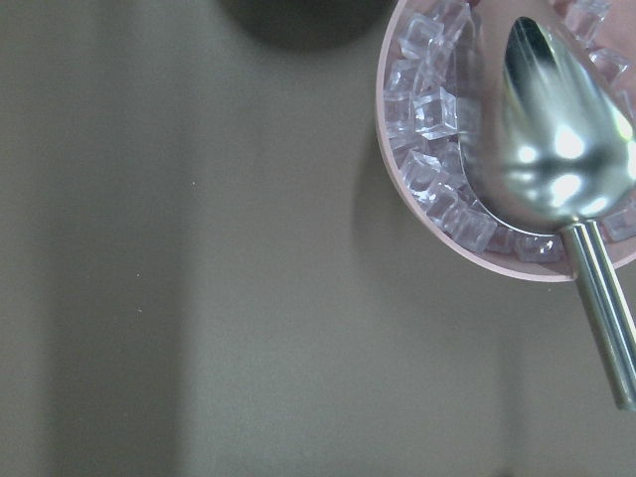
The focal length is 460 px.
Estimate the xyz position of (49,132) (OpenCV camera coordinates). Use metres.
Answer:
(-0.185, -0.071, 0.314)

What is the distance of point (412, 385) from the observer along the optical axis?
1.134 feet

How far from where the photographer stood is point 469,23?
0.281 metres

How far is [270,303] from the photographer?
33.3cm

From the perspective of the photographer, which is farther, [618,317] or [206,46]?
[206,46]

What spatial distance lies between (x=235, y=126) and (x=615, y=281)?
252mm

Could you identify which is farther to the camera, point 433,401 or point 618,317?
point 433,401

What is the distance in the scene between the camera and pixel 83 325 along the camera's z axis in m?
0.320

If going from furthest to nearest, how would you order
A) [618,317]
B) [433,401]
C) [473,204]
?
[433,401], [473,204], [618,317]

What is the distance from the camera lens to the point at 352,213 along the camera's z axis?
0.337 metres

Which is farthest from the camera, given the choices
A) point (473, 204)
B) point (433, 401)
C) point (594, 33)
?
point (433, 401)

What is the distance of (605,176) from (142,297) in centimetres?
29.5

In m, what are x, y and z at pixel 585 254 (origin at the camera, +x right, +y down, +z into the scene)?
(0.139, 0.009, 0.239)

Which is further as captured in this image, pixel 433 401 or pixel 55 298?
pixel 433 401

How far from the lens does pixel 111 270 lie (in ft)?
1.052

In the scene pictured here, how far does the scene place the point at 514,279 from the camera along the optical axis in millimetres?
351

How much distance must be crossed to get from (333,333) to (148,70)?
0.748ft

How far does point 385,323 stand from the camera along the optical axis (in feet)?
1.122

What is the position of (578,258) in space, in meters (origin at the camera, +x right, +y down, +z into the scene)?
(0.136, 0.011, 0.241)

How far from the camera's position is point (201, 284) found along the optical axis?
1.074 ft

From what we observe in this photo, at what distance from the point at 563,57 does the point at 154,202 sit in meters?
0.271

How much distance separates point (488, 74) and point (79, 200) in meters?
0.277

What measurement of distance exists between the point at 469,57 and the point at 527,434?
0.929 feet
